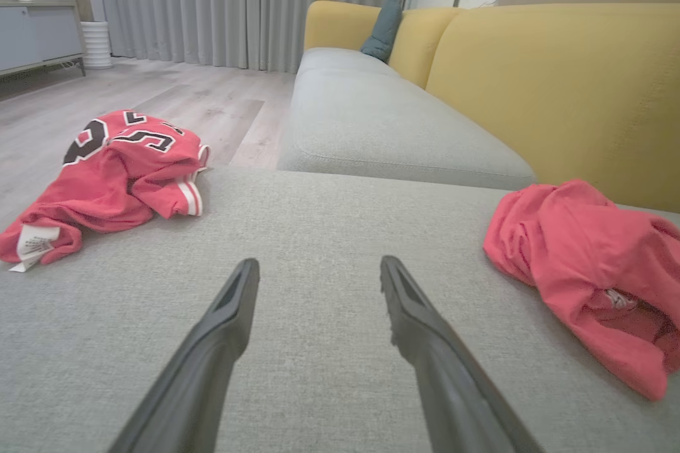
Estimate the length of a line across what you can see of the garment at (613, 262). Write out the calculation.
True size ≈ 9.6 cm
Edge pixels: (561, 321), (657, 215)
Size in pixels = √((657 - 561)² + (321 - 215)²) = 143 px
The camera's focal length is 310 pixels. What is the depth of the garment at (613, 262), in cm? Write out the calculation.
Distance from the camera = focal length · true size / size in pixels = 310 · 9.6 / 143 = 20.8 cm
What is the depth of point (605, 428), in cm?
17.5
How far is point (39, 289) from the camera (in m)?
0.228
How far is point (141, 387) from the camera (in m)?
0.175
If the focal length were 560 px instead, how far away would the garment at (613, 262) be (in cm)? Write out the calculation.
Distance from the camera = focal length · true size / size in pixels = 560 · 9.6 / 143 = 37.6 cm
